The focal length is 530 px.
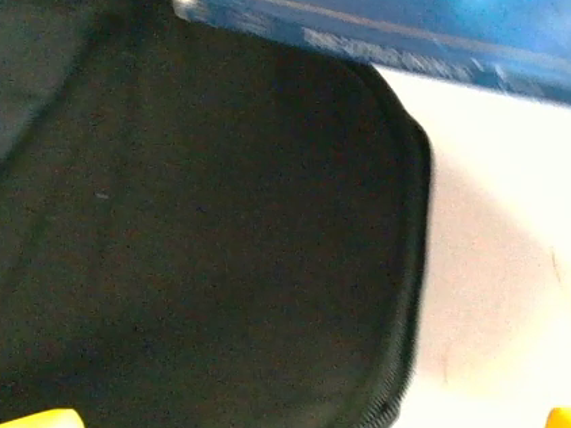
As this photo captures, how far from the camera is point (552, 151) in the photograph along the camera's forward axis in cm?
40.6

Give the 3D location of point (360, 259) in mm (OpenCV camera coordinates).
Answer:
(35, 21, 244)

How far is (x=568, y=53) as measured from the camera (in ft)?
0.479

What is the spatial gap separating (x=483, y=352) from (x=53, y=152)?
0.854ft

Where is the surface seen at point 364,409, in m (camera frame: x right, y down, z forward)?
(0.029, 0.072, 0.190)

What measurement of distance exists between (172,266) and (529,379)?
0.225 meters

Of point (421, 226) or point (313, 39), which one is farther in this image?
point (421, 226)

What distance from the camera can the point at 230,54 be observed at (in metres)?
0.297

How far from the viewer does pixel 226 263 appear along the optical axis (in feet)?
0.802

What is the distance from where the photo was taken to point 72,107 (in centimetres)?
25.8

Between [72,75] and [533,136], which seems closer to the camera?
[72,75]

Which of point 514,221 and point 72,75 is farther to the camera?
point 514,221

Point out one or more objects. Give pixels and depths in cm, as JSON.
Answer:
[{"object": "black backpack", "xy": [142, 253], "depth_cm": 24.2}]

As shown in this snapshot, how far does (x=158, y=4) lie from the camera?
0.963 ft

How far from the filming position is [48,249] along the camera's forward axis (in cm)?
23.3

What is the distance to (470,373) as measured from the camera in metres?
0.305

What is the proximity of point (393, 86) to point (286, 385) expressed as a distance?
0.850 feet

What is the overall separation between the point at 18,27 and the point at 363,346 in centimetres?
20.7
